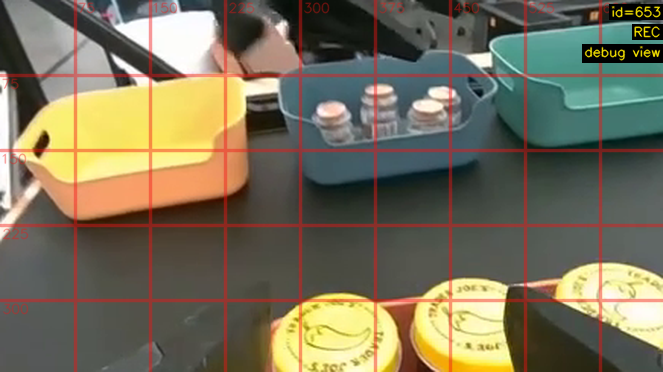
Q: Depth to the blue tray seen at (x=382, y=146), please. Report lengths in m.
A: about 0.459m
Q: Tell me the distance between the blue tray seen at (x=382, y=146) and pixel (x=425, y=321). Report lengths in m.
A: about 0.288m
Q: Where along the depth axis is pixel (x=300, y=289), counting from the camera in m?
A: about 0.367m
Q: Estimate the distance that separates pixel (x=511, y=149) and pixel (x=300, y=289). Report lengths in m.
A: about 0.286m
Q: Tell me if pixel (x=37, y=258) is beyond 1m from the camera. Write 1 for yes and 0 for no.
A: 0
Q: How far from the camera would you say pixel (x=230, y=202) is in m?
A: about 0.479m
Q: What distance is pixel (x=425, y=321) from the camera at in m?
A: about 0.185m
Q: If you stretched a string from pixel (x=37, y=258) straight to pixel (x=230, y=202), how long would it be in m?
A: about 0.173m
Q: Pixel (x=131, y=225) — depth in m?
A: about 0.462m
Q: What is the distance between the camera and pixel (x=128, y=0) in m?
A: about 2.389m
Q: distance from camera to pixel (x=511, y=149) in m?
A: about 0.517m
